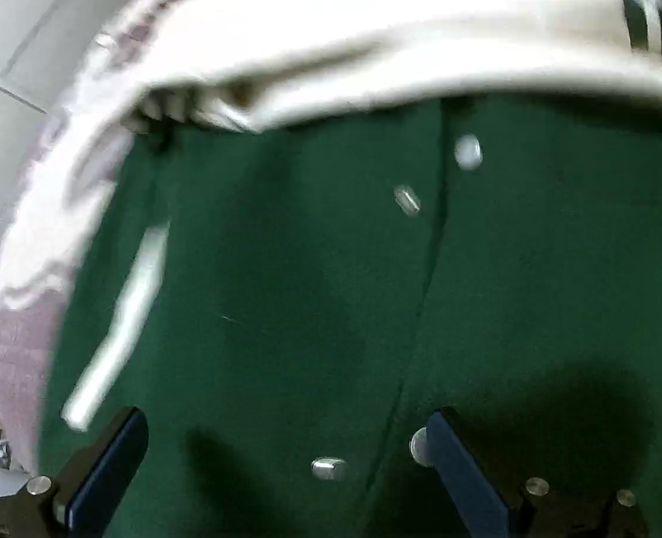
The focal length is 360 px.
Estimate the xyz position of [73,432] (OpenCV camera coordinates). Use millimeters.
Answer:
(-158, 99, 166)

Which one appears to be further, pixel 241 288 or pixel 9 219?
pixel 9 219

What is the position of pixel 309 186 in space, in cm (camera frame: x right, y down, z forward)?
(-1.0, -3.9, 17.0)

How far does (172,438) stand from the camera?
142 millimetres

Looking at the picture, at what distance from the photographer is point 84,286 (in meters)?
0.212

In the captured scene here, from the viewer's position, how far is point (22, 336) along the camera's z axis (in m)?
0.315

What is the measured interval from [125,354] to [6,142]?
159.0 centimetres

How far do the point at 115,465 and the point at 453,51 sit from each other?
23.4 cm

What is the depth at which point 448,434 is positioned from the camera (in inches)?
3.77

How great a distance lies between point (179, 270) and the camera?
0.178 meters

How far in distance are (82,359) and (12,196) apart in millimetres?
742

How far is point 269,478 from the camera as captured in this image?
124 mm

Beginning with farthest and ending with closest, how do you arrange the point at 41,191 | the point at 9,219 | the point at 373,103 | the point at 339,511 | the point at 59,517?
the point at 9,219 > the point at 41,191 > the point at 373,103 > the point at 339,511 > the point at 59,517

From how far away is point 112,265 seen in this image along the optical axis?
0.210 metres

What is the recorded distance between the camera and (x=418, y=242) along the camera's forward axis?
14.4 centimetres

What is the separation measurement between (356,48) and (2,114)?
164.4 centimetres

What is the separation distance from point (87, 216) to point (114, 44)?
532 millimetres

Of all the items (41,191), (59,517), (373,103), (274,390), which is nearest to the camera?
(59,517)

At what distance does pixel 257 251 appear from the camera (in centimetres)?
16.3

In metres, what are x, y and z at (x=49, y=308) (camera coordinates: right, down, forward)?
(-0.293, 0.034, 0.295)

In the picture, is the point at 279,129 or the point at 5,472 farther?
the point at 5,472

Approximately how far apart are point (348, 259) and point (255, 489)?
0.101 metres

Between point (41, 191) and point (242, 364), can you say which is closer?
point (242, 364)
